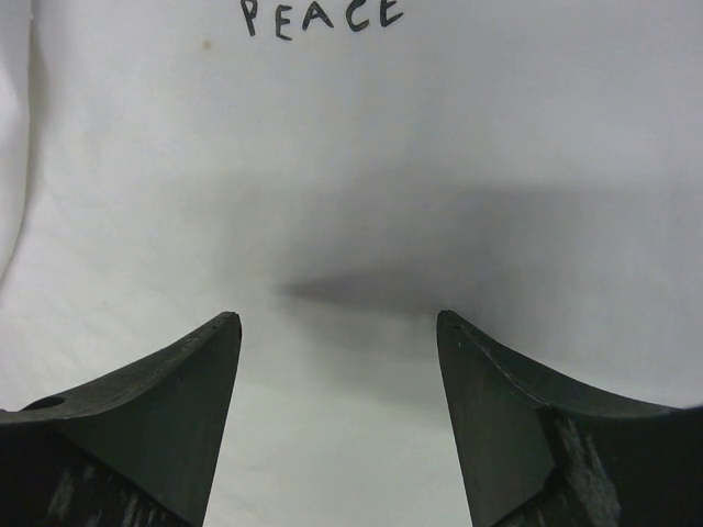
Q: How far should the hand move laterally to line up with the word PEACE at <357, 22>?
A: right: 0.007 meters
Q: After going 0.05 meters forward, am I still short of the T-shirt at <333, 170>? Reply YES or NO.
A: NO
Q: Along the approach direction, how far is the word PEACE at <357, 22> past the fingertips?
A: 0.047 meters
